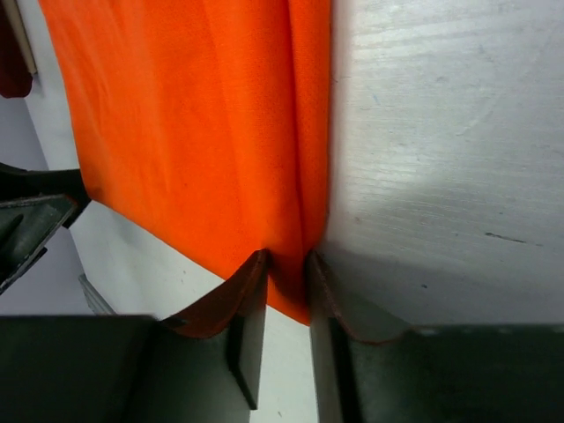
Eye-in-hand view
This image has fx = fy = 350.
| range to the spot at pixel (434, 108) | 96 millimetres. |
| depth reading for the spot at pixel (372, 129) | 113 millimetres. |
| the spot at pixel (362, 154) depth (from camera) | 118 millimetres. |
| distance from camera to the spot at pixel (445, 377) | 31 millimetres. |
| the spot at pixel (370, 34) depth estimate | 103 millimetres. |
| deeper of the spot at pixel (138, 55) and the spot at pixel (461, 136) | The spot at pixel (138, 55). |
